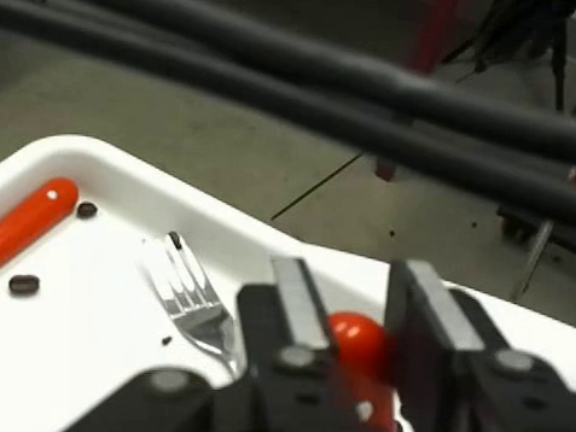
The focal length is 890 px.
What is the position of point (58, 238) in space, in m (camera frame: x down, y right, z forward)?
(0.011, -0.110, 0.414)

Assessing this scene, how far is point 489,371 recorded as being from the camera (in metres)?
0.13

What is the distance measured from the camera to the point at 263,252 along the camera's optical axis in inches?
15.94

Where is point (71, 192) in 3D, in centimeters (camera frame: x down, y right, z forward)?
(-1.2, -10.6, 42.3)

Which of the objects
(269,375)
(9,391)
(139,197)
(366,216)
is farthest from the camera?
(366,216)

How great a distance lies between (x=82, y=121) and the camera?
5.818 ft

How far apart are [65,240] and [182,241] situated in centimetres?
5.6

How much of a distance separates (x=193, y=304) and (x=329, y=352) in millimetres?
271

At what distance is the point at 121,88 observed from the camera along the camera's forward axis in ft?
6.20

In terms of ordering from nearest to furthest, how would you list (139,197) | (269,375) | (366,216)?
(269,375) < (139,197) < (366,216)

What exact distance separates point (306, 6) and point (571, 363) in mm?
2002

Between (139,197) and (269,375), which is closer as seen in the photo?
(269,375)

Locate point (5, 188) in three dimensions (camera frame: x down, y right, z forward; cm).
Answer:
(-1.3, -13.1, 39.8)

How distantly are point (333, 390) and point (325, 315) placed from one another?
2.6cm

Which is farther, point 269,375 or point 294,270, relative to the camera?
point 294,270

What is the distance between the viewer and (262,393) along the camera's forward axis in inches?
4.78

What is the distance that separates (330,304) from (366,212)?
1.30 m

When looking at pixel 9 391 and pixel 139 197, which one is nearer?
pixel 9 391

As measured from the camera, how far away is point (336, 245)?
159.9 cm

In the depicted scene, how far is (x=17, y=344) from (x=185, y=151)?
1398 millimetres

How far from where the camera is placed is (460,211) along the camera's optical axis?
1744mm

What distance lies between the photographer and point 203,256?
0.42 meters

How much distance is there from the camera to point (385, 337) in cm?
17.0
